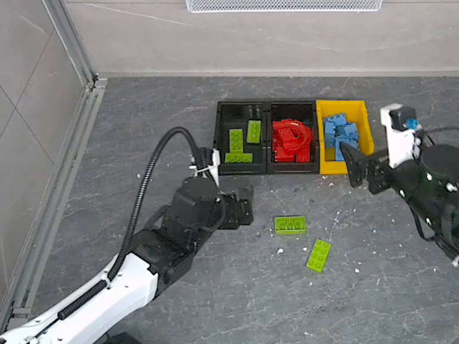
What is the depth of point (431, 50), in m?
1.206
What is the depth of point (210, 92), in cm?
120.4
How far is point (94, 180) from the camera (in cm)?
101.2
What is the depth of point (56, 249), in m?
0.916
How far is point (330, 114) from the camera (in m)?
1.091
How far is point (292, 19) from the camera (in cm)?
112.7
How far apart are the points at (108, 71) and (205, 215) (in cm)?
77.5
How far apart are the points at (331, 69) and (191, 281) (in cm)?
68.8
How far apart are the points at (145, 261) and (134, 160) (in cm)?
52.0
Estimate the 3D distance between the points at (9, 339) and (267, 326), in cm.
48.7
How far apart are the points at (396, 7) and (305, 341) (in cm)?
78.5
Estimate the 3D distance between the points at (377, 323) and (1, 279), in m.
0.767
